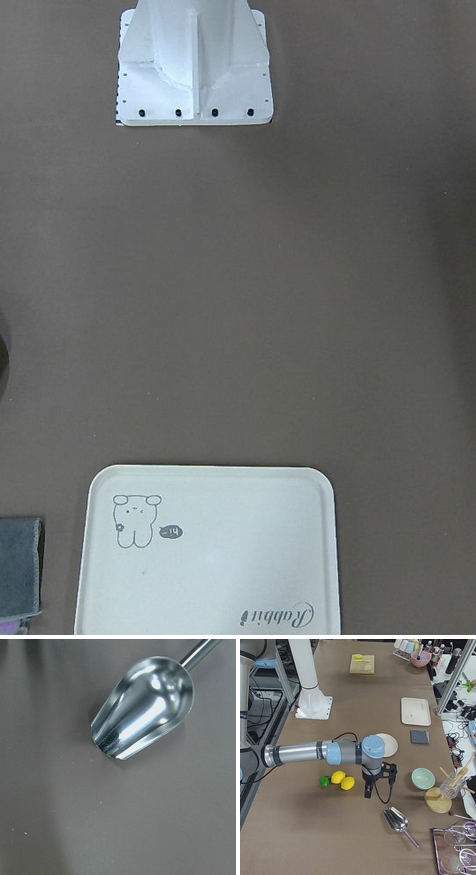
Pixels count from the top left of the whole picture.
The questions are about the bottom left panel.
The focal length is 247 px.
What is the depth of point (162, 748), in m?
0.361
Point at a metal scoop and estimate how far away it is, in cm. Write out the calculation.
Pixel: (144, 706)
Endpoints: (129, 670), (187, 715)
Apparent span = √((187 − 129)² + (715 − 670)²) = 73 px
Physical span ≈ 9.8 cm
Distance = focal length × physical span ÷ apparent span = 247 × 9.8 ÷ 73 = 33.2 cm
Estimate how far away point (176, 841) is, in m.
0.360
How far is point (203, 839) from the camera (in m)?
0.360
